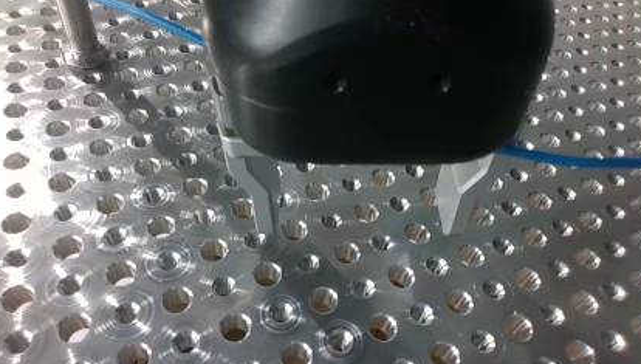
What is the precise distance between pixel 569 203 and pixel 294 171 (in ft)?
0.364

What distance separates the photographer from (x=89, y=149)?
0.179 meters

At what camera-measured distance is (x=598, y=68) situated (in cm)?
26.4

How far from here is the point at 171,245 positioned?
0.156 m

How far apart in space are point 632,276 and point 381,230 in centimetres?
9.3

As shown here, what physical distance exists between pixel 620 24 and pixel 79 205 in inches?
12.69

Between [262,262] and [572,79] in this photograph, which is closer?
[262,262]

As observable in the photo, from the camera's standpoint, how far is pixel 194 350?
5.28 inches

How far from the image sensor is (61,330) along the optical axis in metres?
0.134

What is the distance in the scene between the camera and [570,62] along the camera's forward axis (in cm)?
25.9

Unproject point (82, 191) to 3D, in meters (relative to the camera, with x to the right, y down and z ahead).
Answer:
(-0.083, 0.003, 0.166)

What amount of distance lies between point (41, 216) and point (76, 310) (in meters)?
0.039

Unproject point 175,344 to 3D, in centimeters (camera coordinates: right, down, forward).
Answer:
(-4.2, 4.7, 13.5)

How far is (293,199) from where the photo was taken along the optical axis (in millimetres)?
174

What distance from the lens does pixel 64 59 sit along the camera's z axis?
0.211m

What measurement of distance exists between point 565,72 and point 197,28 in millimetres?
195

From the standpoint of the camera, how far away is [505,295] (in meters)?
0.157

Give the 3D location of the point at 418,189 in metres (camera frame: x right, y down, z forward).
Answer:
(0.039, 0.003, 0.185)

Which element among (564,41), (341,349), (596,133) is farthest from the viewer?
(564,41)

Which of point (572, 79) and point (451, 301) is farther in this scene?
point (572, 79)

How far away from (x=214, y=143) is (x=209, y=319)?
0.075 metres

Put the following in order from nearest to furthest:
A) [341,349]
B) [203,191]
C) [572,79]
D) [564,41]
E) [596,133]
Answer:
[341,349] → [203,191] → [596,133] → [572,79] → [564,41]
